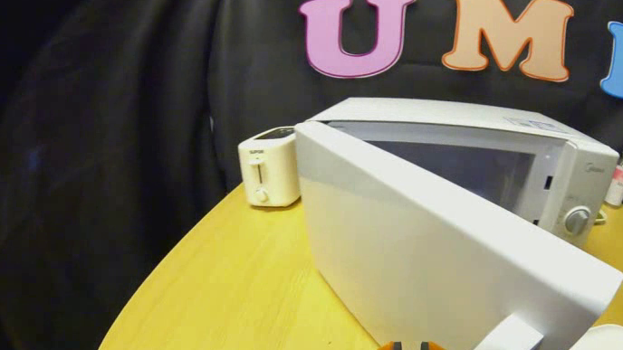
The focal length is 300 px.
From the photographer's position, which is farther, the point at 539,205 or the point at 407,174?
the point at 539,205

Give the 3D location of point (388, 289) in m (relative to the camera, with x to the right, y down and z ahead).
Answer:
(0.058, 0.105, 0.209)

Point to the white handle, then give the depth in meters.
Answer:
(505, 349), 0.083 meters

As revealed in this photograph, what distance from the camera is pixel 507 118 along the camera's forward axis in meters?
0.338

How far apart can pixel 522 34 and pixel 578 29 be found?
0.181 metres

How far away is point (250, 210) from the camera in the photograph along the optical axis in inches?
26.48

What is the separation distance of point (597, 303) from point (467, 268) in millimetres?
70

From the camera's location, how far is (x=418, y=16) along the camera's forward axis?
1.954 feet

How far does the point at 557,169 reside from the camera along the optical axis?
0.879 feet

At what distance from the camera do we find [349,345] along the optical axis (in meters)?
0.287

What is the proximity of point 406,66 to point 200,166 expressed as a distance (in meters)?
0.680

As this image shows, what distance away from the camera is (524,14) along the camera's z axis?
46.9cm

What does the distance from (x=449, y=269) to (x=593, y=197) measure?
0.991ft

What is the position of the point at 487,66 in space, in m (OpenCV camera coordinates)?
(0.395, -0.329, 0.576)

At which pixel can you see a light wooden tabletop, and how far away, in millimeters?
(232, 317), 356 millimeters

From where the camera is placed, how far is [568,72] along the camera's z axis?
48.7cm

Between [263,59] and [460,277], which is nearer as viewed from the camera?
[460,277]

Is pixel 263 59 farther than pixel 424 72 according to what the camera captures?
Yes

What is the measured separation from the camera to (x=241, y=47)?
792mm
